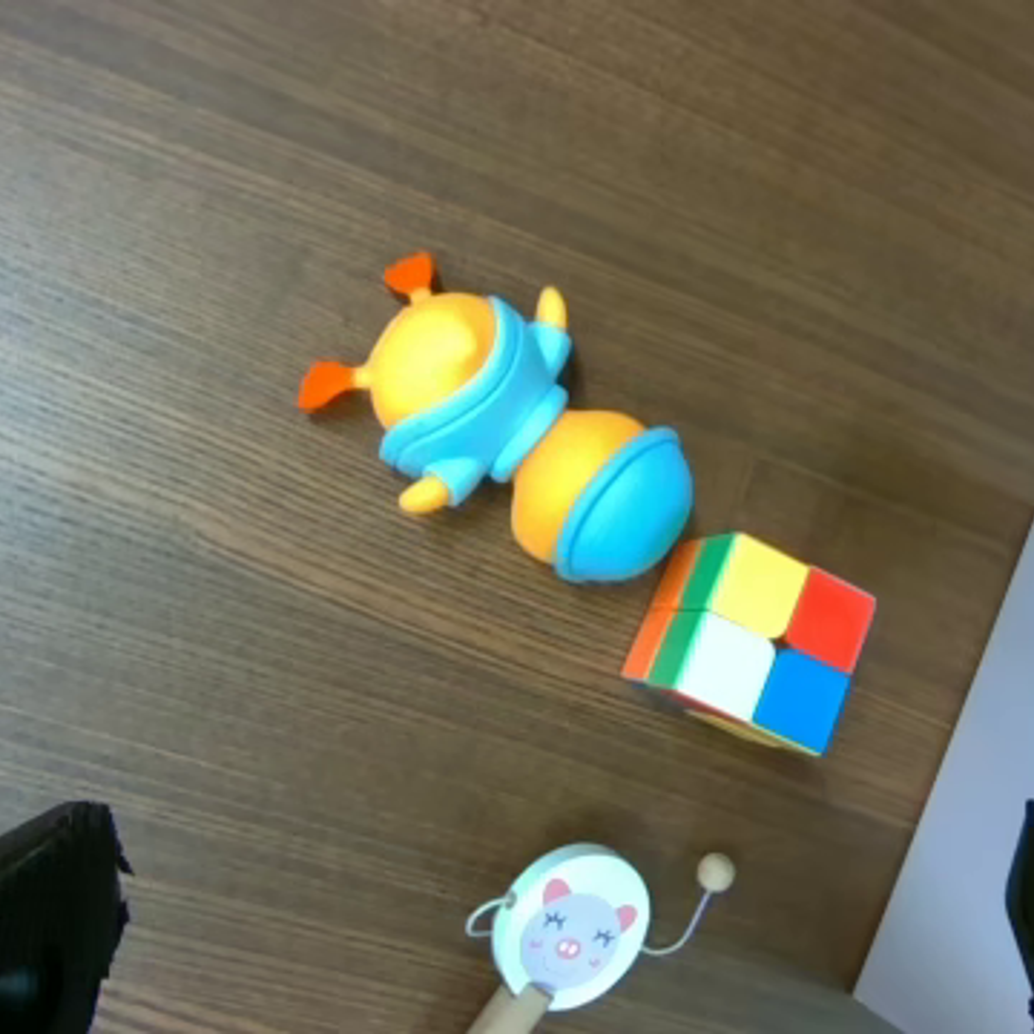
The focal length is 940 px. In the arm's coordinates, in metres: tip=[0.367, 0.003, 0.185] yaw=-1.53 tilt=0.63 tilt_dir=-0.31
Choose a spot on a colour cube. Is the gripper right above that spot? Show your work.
Colour cube: at (756, 621)
Spot straight below the gripper: (407, 708)
Error right in the picture ≈ 0.093 m
Error up in the picture ≈ 0.028 m
Picture right, in the arm's axes = (cos(yaw), sin(yaw)) = (cos(-1.53), sin(-1.53)) = (0.041, -0.999)
Picture up, in the arm's axes = (-sin(yaw), cos(yaw)) = (0.999, 0.041)
Move = error right × picture right + error up × picture up = 0.093 × (0.041, -0.999) + 0.028 × (0.999, 0.041) = (0.032, -0.092) m
New position = tip + move = (0.367, 0.003) + (0.032, -0.092) = (0.399, -0.089) m
Length of the move = √(0.032² + (-0.092)²) = 0.097 m
Lined up (within 0.02 m)? 0.097 ≥ 0.02, so no
